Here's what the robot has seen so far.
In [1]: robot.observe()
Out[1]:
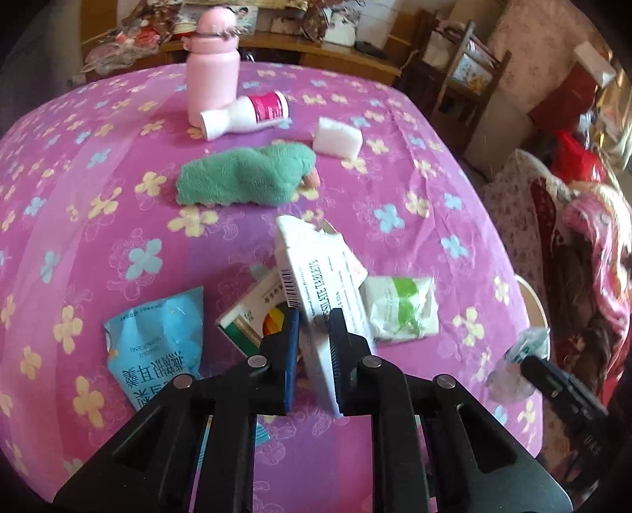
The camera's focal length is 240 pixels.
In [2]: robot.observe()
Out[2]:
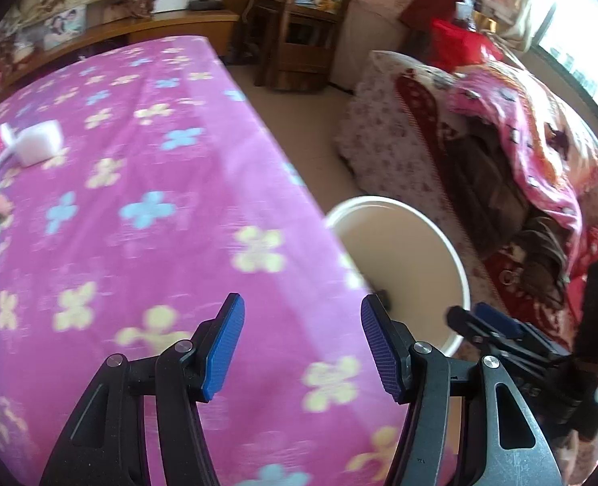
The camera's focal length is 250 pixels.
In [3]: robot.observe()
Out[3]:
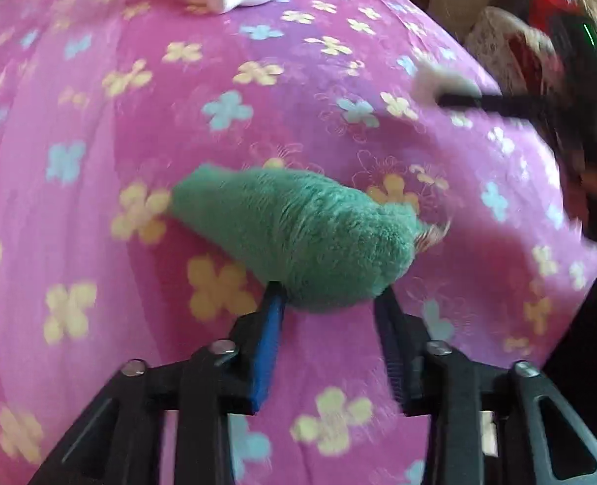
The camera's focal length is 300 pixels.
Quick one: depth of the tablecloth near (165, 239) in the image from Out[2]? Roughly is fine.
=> 161 millimeters
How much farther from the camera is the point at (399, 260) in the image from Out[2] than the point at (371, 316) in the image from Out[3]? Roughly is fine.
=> 278 millimeters
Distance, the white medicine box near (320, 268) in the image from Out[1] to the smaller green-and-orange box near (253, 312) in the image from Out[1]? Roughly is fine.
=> 46 millimeters
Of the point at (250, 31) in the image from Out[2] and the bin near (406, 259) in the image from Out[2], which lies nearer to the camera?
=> the bin near (406, 259) in the image from Out[2]
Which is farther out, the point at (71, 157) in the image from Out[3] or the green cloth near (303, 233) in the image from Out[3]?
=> the point at (71, 157) in the image from Out[3]
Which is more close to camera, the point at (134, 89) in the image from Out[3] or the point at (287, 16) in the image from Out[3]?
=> the point at (134, 89) in the image from Out[3]
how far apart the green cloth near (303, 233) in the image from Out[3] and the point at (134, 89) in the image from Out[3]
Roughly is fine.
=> 198 millimeters
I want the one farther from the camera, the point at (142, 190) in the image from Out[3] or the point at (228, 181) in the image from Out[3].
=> the point at (142, 190) in the image from Out[3]
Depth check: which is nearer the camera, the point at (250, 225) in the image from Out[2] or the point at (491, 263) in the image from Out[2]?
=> the point at (250, 225) in the image from Out[2]
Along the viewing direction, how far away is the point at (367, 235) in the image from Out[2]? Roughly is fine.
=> 430 millimeters
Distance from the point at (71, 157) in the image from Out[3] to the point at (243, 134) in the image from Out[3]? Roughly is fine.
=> 131 millimeters
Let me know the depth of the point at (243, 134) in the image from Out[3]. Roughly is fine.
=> 204 millimeters
